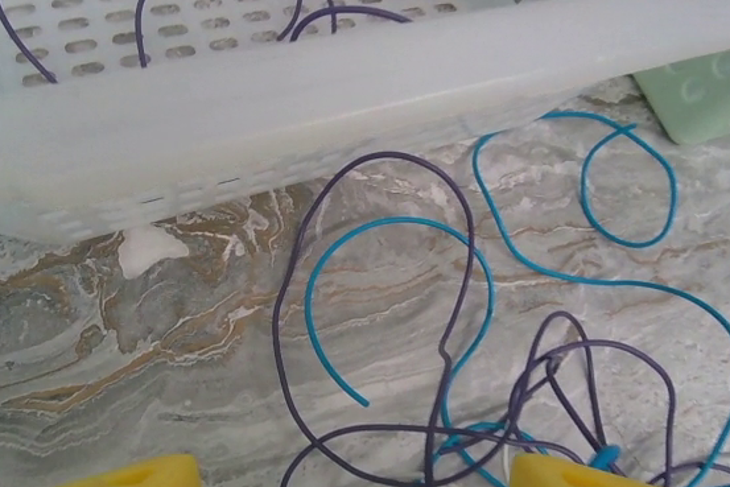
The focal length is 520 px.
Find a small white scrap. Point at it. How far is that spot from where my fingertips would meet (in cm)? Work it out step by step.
Where the fingertips would meet: pixel (354, 483), depth ≈ 9.3 cm
Small white scrap: pixel (148, 244), depth ≈ 16.7 cm
Ahead = object depth - fingertip depth = 16.7 - 9.3 = 7.4 cm
Right of the fingertips ≈ -6.6 cm
Down from the fingertips ≈ -4.9 cm
Total distance = √(ahead² + right² + down²) = √(7.4² + (-6.6)² + (-4.9)²) = 11.1 cm
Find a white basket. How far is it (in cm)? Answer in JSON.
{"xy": [116, 148], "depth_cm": 6.4}
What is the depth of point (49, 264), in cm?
15.9
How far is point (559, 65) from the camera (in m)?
0.083
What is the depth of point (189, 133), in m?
0.067
